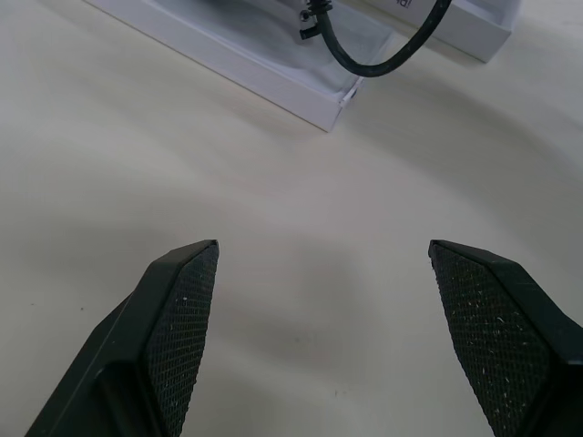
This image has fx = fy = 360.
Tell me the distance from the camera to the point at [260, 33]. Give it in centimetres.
19.7cm.
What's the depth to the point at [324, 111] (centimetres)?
18.4cm.
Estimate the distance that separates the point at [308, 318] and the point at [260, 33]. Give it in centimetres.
15.6cm.
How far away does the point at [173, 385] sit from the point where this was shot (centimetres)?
6.7cm.
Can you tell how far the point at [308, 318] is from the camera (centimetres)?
13.2cm.
